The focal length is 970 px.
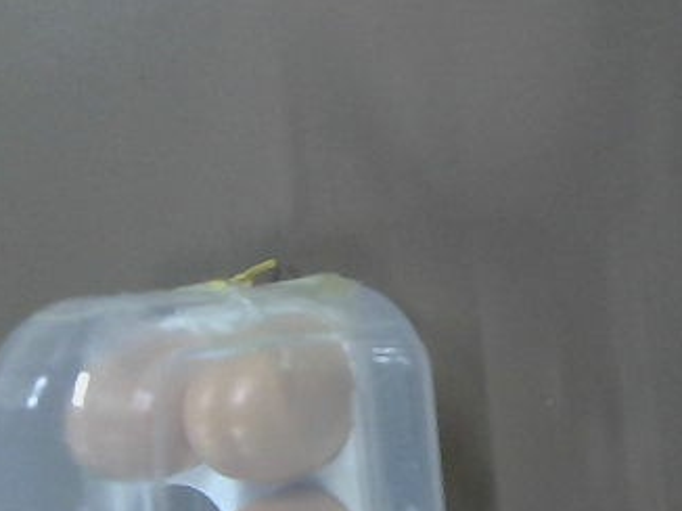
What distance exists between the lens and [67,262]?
1.205 feet

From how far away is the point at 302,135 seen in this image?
0.30 metres

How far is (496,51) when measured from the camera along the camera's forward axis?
0.26 metres

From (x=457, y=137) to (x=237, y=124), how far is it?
0.08 m

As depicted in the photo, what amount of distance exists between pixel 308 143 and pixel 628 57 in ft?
0.34

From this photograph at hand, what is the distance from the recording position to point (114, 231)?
0.35m

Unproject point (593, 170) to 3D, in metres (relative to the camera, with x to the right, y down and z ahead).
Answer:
(0.066, -0.022, 0.248)

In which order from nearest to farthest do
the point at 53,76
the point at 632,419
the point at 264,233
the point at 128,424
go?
the point at 632,419, the point at 128,424, the point at 264,233, the point at 53,76

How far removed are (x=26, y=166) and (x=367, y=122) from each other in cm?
15.5

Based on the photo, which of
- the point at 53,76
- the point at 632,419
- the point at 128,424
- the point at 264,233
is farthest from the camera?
the point at 53,76

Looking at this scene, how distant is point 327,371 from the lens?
0.833 feet

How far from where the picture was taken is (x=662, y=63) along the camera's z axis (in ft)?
0.78

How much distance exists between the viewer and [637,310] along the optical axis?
9.53 inches

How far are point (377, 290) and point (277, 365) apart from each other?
49 mm

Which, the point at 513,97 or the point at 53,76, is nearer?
the point at 513,97

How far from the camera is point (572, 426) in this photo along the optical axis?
25.3cm

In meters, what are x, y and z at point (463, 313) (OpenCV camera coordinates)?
(0.034, 0.016, 0.272)

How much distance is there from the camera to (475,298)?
269 mm

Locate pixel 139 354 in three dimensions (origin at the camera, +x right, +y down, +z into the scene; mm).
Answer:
(-53, 26, 269)

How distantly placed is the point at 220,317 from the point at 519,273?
0.270 ft

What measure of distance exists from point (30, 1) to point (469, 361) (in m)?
0.23

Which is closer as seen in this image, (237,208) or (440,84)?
(440,84)
